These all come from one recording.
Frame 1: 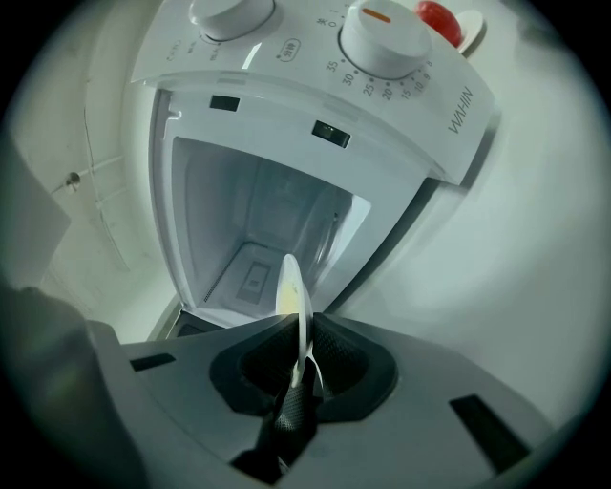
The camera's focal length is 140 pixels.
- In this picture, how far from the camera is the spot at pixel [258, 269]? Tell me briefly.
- The spot at pixel [258, 269] sits 39.6 centimeters from the camera.
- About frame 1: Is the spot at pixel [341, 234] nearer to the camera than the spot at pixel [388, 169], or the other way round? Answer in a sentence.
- Of the two, the spot at pixel [388, 169] and the spot at pixel [341, 234], the one nearest the camera is the spot at pixel [388, 169].
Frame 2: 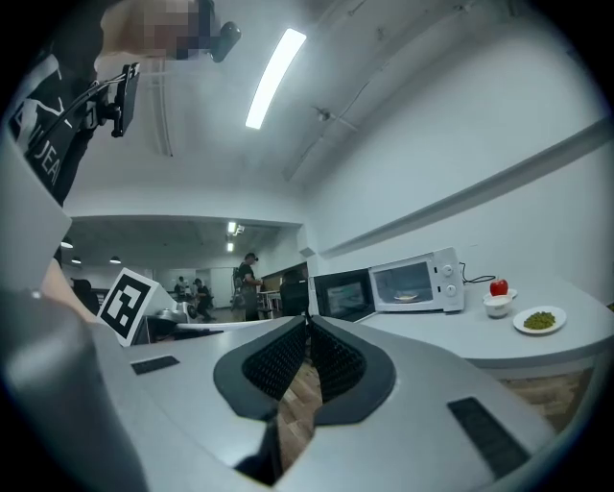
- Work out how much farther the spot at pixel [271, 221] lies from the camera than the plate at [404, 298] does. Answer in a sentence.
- The front-to-back separation from the plate at [404, 298] back to the spot at pixel [271, 221] is 199.5 centimeters.
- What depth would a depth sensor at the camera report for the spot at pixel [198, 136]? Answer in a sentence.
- The distance from the camera to the spot at pixel [198, 136] is 165.5 centimeters.
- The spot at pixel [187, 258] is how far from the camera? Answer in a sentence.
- In camera coordinates, the spot at pixel [187, 258] has a depth of 349.5 centimeters.
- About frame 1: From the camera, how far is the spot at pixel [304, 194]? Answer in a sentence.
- Seen from the camera, the spot at pixel [304, 194] lies at a depth of 35.4 centimeters.
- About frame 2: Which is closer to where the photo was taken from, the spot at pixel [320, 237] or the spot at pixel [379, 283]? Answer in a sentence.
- The spot at pixel [320, 237] and the spot at pixel [379, 283] differ in depth, and the closer of them is the spot at pixel [379, 283].
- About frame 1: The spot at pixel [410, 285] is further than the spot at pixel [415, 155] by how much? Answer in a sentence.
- Along the optical axis, the spot at pixel [410, 285] is offset behind the spot at pixel [415, 155] by 2.1 centimeters.
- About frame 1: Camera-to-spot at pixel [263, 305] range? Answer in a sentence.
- The image puts the spot at pixel [263, 305] at a depth of 30.9 centimeters.
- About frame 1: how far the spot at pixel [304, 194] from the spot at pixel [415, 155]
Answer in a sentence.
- The vector from the spot at pixel [304, 194] to the spot at pixel [415, 155] has a length of 29.4 centimeters.
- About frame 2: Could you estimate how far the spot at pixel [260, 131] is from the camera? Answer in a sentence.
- From where the picture was taken, the spot at pixel [260, 131] is about 188.2 centimeters away.
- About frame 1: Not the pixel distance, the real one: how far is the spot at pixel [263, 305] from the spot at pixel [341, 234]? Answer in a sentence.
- The real-world distance between the spot at pixel [263, 305] and the spot at pixel [341, 234] is approximately 25.6 centimeters.
